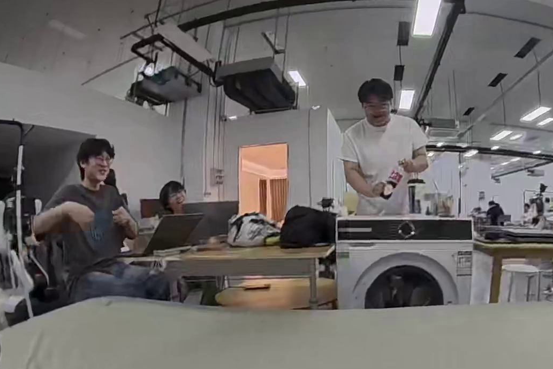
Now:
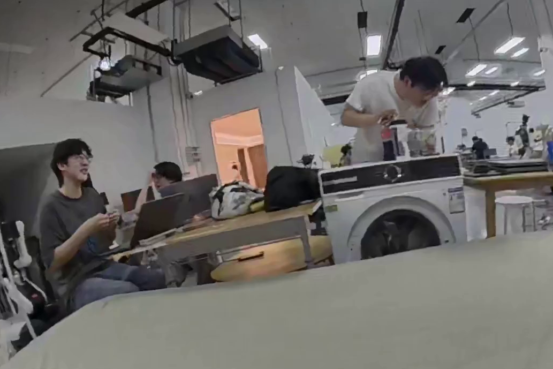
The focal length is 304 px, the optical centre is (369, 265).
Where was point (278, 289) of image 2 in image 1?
[280, 324]
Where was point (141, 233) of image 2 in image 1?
[156, 244]
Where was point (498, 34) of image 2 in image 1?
[526, 101]
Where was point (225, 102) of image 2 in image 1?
[256, 131]
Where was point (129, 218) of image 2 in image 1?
[145, 225]
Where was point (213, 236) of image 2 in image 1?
[225, 261]
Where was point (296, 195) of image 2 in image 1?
[312, 237]
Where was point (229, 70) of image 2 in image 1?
[266, 102]
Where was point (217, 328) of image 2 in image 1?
[215, 349]
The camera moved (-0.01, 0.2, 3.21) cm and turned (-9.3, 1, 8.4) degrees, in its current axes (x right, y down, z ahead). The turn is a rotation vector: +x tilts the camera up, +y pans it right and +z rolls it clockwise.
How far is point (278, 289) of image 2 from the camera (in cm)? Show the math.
Match in image 1: (280, 324)
Lens distortion: small
Corrected for the turn = (280, 324) rotated by (9.3, -1, -8.4) degrees = (282, 287)
Disparity in x = 282 - 278 = 4 px, too small to triangulate
Depth by eye ≈ 81.6 cm
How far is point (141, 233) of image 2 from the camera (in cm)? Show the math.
Match in image 1: (156, 244)
Lens distortion: too large to triangulate
Depth by eye ≈ 97.9 cm
